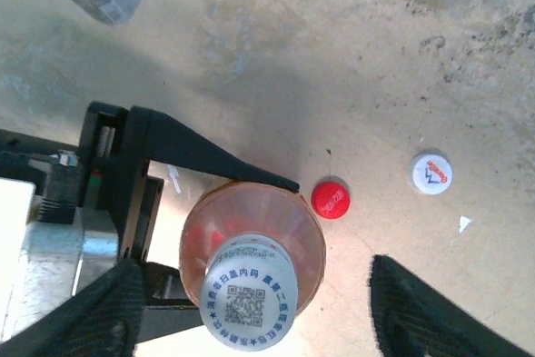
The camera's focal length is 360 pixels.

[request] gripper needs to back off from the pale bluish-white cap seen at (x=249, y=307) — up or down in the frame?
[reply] Up
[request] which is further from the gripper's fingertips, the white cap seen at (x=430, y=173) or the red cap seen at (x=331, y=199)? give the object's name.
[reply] The white cap
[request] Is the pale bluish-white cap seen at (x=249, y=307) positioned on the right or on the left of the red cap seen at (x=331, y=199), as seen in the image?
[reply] Left
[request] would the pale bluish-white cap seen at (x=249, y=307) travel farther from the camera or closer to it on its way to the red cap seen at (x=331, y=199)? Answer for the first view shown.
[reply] Farther
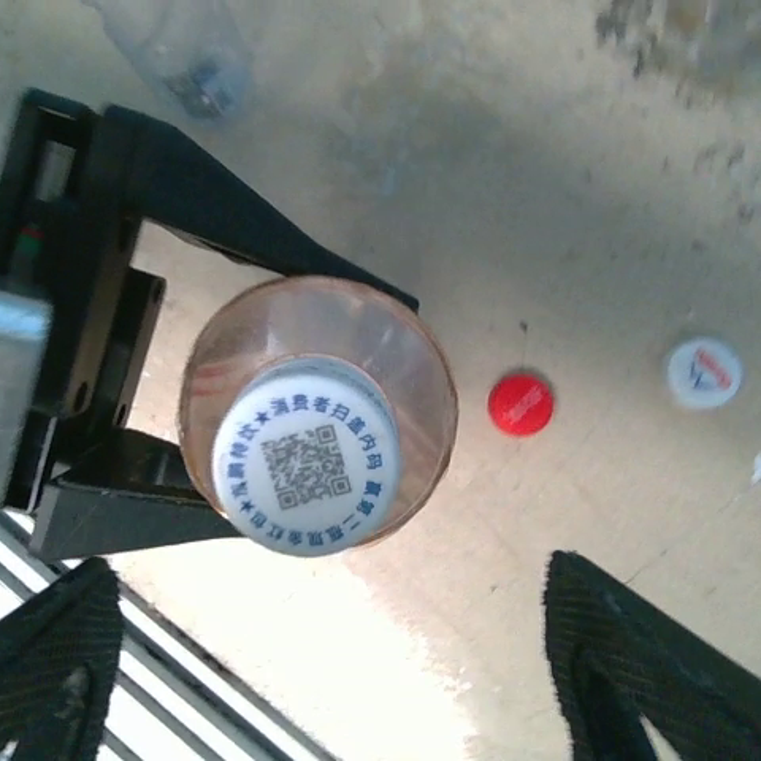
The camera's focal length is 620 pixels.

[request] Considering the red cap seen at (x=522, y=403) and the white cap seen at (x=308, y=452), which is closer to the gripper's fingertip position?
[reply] The white cap
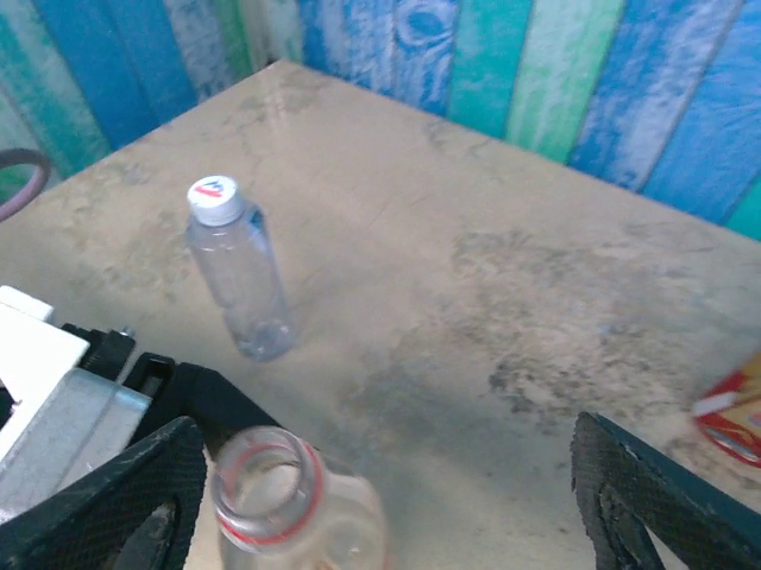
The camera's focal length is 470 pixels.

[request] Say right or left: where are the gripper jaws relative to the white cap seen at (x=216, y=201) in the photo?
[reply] Right
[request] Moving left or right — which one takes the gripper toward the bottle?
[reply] Left
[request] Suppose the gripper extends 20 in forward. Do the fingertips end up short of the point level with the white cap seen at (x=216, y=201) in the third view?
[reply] No
